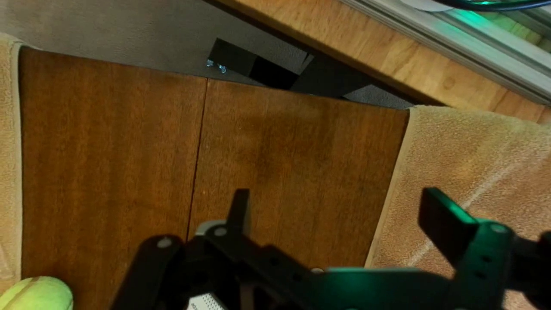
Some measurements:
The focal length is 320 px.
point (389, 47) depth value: 34.7 cm.
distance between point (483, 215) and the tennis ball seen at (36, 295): 47.1 cm.
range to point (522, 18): 34.6 cm.
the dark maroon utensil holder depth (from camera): No dark maroon utensil holder in view.
